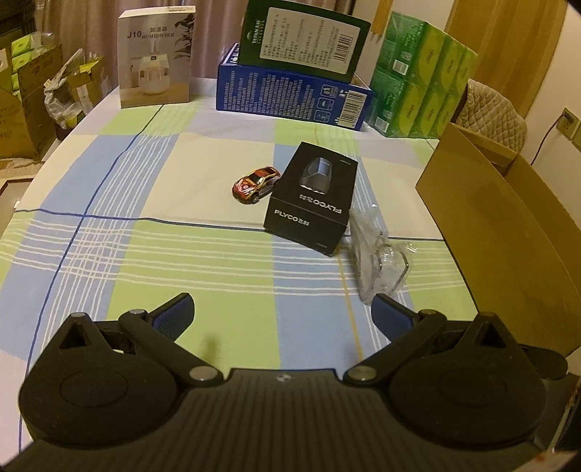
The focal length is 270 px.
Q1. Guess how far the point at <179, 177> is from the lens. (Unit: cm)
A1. ~31.4cm.

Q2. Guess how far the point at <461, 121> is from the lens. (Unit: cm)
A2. ~60.0cm.

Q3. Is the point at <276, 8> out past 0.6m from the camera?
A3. Nope.

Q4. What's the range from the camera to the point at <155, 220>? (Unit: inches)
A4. ~10.4in.

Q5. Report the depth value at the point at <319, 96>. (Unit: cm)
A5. ~43.9cm.

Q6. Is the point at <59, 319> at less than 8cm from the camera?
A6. Nope.

